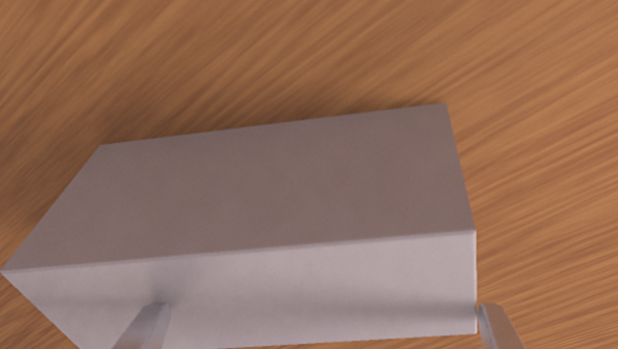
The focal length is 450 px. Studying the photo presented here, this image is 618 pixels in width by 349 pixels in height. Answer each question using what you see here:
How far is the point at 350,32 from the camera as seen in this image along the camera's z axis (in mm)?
110

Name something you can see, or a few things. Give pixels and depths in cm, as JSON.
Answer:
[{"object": "block", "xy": [263, 236], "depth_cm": 9.8}]

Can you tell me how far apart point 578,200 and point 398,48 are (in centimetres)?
8.0

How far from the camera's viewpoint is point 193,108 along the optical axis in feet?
0.431

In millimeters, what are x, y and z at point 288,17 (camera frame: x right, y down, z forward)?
(-5, -39, 110)

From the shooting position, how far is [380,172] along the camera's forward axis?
10.4cm

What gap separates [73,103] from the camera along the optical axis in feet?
0.444

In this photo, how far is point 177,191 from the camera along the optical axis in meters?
0.117

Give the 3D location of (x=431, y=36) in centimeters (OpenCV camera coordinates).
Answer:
(3.1, -3.4, 10.8)

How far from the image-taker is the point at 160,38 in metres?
0.118

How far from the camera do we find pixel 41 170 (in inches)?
6.10

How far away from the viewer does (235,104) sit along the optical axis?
0.129m

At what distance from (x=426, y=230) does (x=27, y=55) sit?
113 millimetres
